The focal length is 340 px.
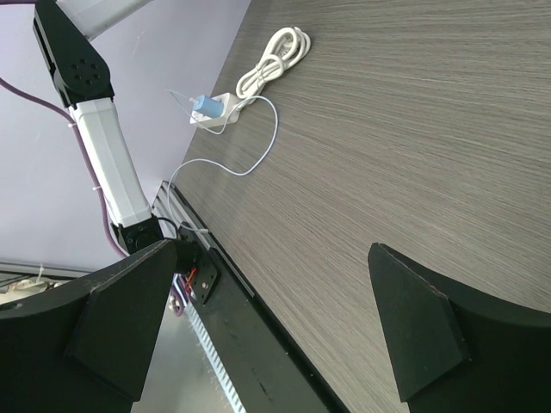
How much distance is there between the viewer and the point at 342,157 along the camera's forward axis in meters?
0.420

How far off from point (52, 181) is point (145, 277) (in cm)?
76.1

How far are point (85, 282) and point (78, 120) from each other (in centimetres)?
47.1

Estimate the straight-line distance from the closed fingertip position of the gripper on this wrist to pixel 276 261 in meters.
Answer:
0.326

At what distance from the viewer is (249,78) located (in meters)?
0.587

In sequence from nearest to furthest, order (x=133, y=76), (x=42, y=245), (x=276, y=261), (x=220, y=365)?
(x=276, y=261)
(x=220, y=365)
(x=133, y=76)
(x=42, y=245)

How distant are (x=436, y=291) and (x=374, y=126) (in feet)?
1.098

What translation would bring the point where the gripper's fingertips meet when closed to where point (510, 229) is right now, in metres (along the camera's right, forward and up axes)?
(0.188, 0.115, 0.000)

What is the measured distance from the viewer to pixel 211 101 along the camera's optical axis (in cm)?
62.5

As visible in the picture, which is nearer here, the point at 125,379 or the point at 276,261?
the point at 125,379

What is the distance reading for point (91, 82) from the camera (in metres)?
0.471

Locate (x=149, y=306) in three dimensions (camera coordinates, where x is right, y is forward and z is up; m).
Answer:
(-0.045, 0.119, -0.036)

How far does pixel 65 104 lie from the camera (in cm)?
48.6

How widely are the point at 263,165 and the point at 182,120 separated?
36.6 cm

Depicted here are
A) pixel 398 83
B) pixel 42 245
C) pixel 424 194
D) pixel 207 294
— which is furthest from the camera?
pixel 42 245

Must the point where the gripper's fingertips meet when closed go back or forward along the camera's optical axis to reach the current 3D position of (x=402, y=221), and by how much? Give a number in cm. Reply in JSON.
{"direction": "forward", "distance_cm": 18.8}

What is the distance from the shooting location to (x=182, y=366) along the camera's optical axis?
587mm

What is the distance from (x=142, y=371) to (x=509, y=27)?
38.4cm

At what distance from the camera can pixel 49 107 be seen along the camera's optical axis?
66.5cm

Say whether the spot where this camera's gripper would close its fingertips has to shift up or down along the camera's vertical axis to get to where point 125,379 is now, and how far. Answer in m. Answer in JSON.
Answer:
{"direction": "down", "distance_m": 0.035}

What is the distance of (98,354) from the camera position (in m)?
0.087

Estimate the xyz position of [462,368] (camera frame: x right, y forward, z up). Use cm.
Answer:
(4.0, 7.2, -3.5)

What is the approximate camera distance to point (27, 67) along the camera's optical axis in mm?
627

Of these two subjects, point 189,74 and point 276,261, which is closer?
point 276,261

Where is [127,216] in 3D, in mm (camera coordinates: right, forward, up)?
(-233, 526, -16)

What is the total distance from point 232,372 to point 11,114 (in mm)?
635

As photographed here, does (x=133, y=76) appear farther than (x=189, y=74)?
No
